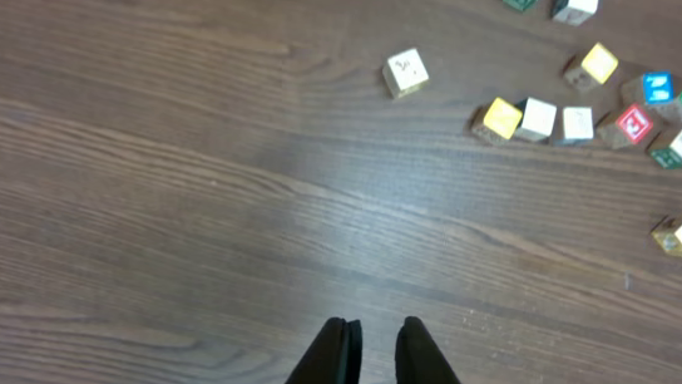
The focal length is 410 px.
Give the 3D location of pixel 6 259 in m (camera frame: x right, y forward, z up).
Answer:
(-0.285, 0.361, -0.057)

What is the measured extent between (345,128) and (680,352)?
418 mm

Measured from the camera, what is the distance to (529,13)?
0.417 metres

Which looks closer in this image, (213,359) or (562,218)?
(213,359)

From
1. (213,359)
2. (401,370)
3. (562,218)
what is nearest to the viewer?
(401,370)

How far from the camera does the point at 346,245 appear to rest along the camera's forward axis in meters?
0.384

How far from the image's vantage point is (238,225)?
0.378m

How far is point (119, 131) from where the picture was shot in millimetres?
377

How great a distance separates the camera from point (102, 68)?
14.97 inches

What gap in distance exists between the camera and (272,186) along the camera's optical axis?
38.3 cm

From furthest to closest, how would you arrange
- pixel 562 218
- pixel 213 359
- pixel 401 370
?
1. pixel 562 218
2. pixel 213 359
3. pixel 401 370

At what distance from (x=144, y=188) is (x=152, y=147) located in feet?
0.125

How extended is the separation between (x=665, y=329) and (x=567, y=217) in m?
0.159

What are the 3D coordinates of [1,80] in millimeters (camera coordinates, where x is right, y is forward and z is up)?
(-297, 373, 97)

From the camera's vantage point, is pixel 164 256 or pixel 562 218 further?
pixel 562 218

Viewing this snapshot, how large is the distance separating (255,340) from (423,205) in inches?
7.87

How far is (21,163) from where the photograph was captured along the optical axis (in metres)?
0.368

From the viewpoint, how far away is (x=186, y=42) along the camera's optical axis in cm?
38.8

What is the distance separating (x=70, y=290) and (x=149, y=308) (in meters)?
0.068

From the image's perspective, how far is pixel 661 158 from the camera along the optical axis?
407mm

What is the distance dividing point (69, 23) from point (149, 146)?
133mm

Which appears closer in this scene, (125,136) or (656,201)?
(125,136)

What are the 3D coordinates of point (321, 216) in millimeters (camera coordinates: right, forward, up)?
(-18, 384, -23)
